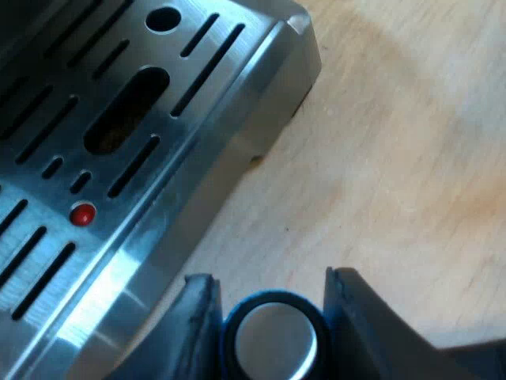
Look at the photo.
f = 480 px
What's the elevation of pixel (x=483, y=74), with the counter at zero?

0.0 cm.

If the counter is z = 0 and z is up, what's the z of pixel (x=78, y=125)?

5.6 cm.

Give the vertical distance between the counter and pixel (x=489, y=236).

0.0 cm.

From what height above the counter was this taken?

24.2 cm.

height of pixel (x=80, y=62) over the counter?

5.6 cm.

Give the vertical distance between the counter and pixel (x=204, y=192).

4.2 cm.

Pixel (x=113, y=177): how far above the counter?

5.6 cm.

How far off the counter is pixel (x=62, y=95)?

5.6 cm.

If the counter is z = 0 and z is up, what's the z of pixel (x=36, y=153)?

5.6 cm.

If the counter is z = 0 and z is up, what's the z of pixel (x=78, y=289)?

5.6 cm.

